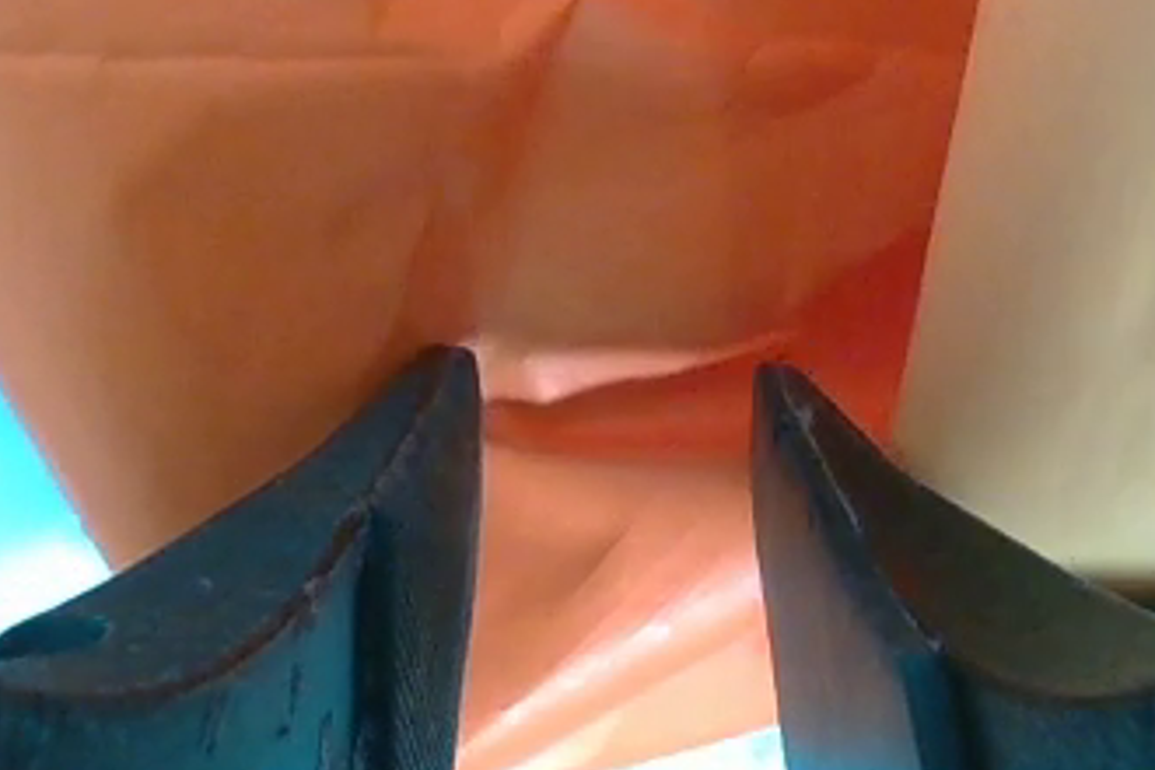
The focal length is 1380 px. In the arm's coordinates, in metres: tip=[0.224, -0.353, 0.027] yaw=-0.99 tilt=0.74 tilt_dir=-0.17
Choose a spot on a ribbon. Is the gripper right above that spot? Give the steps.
Ribbon: pixel (1139, 68)
Where the gripper would land: (575, 355)
Offset right in the picture ≈ 0.037 m
Offset up in the picture ≈ 0.037 m
Picture right, in the arm's axes = (cos(yaw), sin(yaw)) = (cos(-0.99), sin(-0.99)) = (0.549, -0.836)
Picture up, in the arm's axes = (-sin(yaw), cos(yaw)) = (0.836, 0.549)
Move = offset right × picture right + offset up × picture up = 0.037 × (0.549, -0.836) + 0.037 × (0.836, 0.549) = (0.051, -0.011) m
Goal = tip + move = (0.224, -0.353) + (0.051, -0.011) = (0.275, -0.364) m
Distance to move = √(0.051² + (-0.011)²) = 0.052 m
Lined up (within 0.02 m)? 0.052 ≥ 0.02, so no
